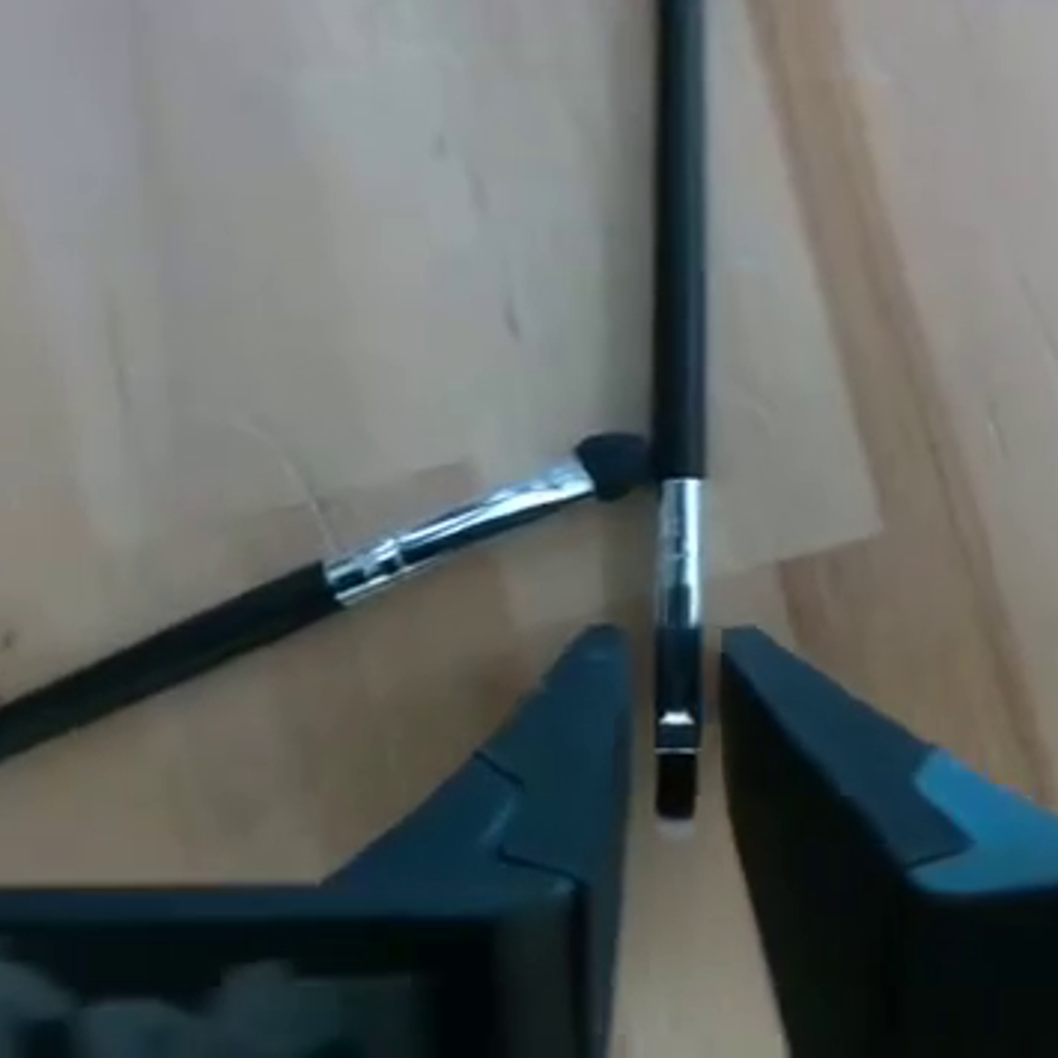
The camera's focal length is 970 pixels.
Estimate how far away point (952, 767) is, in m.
0.072
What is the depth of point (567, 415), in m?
0.107
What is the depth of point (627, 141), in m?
0.107
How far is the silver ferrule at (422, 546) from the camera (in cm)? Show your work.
Actual span: about 3.1 cm
Endpoints: (330, 588), (585, 472)
Span in the image = sqrt((585 - 330)^2 + (588 - 472)^2) = 280 px
Distance = focal length * actual span / span in the image = 970 * 3.1 / 280 = 10.7 cm
